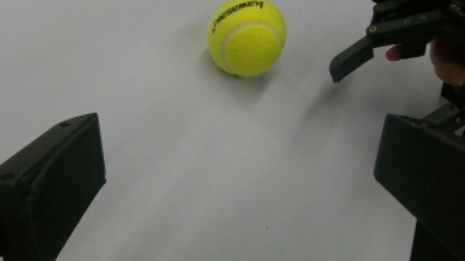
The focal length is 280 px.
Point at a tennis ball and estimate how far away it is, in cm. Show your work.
Location: (246, 31)
Edges: (208, 35), (286, 35)
Apparent span = 286 - 208 = 78 px
Real span ≈ 6.2 cm
Distance = focal length · real span / apparent span = 280 · 6.2 / 78 = 22.3 cm
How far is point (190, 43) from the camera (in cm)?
26.7
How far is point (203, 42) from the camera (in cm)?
27.1
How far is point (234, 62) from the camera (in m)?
0.226
